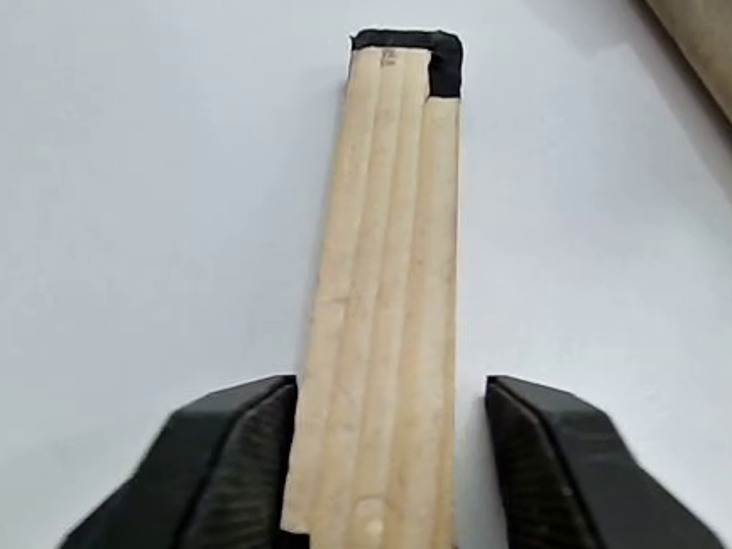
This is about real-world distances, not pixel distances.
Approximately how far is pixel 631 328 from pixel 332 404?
0.216 feet

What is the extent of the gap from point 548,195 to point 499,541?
80 millimetres

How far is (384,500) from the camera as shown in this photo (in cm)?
7.3

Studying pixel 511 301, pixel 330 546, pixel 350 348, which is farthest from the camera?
pixel 511 301

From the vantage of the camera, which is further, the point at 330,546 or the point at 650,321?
the point at 650,321

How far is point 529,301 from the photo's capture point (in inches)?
4.34

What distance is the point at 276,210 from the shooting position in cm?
12.6

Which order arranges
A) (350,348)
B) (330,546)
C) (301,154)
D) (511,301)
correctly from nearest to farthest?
(330,546), (350,348), (511,301), (301,154)

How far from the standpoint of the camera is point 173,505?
56mm

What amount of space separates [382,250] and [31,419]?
76mm

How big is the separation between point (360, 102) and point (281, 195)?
2.8 cm

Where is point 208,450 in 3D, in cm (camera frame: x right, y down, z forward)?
(-2.0, 2.3, 6.4)

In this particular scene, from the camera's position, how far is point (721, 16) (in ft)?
0.438

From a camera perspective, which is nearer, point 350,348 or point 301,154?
point 350,348

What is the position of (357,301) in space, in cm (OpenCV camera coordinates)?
(-0.2, 0.5, 9.5)

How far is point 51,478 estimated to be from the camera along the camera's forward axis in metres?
0.092

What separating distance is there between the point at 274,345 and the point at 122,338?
31mm

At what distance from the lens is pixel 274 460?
0.077m

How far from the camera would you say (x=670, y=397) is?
97 mm

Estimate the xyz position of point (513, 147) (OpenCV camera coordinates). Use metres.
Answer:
(0.037, -0.031, 0.132)

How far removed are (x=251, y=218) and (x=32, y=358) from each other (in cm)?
5.4

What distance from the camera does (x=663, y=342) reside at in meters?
0.103
